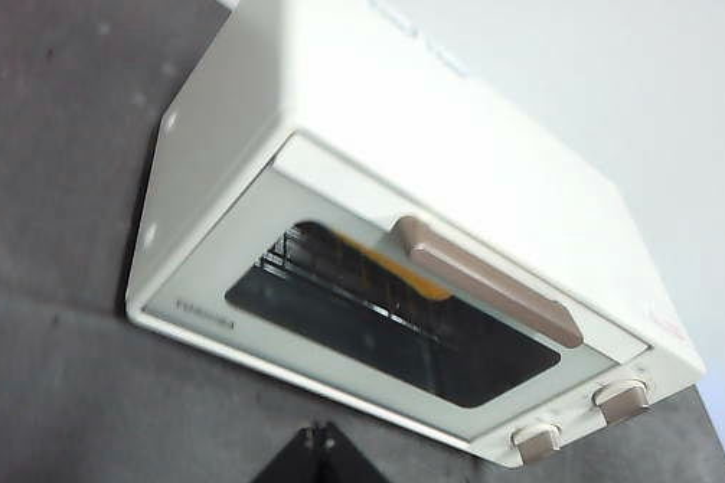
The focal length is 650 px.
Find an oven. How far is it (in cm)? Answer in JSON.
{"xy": [424, 139], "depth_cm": 36.2}
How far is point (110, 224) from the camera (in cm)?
45.8
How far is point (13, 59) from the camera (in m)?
0.485
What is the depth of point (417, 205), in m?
0.329
